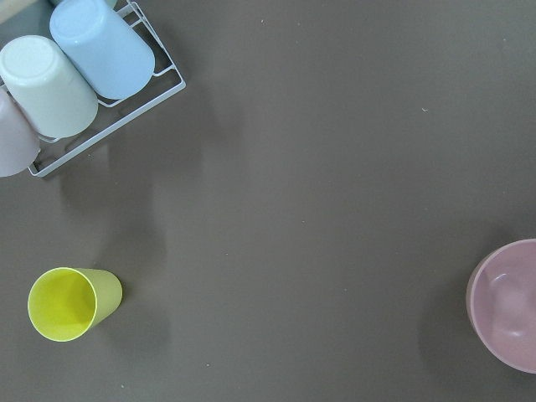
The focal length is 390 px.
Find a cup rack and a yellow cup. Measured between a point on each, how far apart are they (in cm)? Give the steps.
Cup rack: pixel (114, 125), depth ≈ 48.1 cm
Yellow cup: pixel (72, 303), depth ≈ 44.8 cm
Offset across the image ≈ 21.5 cm
Depth offset = 48.1 - 44.8 = 3.3 cm
Distance = √(offset across the image² + depth offset²) = √(21.5² + 3.3²) = 21.8 cm
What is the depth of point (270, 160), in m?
0.473
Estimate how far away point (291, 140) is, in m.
0.474
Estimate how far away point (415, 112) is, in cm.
46.5
